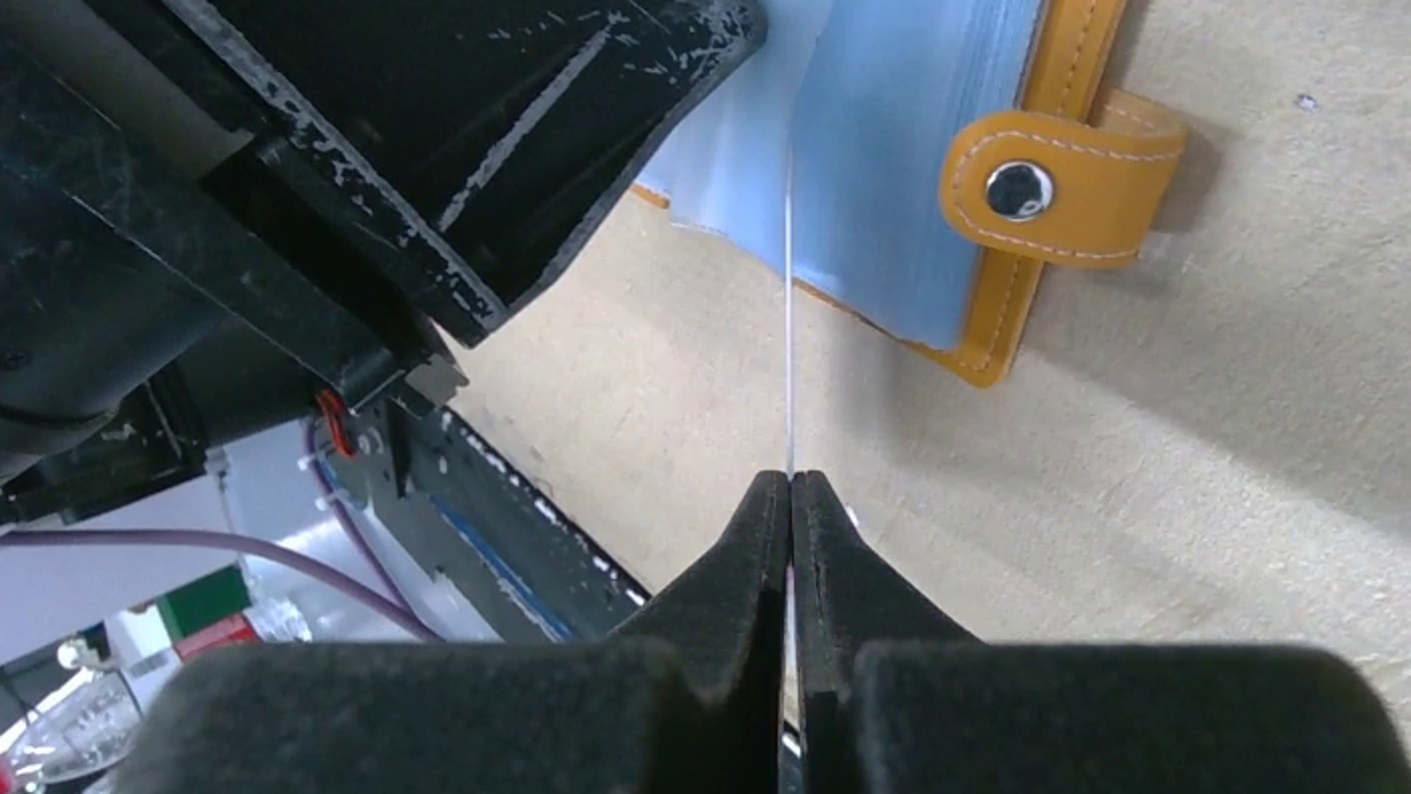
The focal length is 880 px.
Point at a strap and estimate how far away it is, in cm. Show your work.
Location: (1106, 159)
Endpoints: (953, 144), (1160, 196)
Apparent span = √((1160 − 953)² + (196 − 144)²) = 213 px
Real span ≈ 3.2 cm
Distance from the camera = focal length × real span ÷ apparent span = 880 × 3.2 ÷ 213 = 13.2 cm
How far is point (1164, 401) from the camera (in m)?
0.16
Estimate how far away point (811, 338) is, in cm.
21.2
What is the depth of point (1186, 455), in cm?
15.7
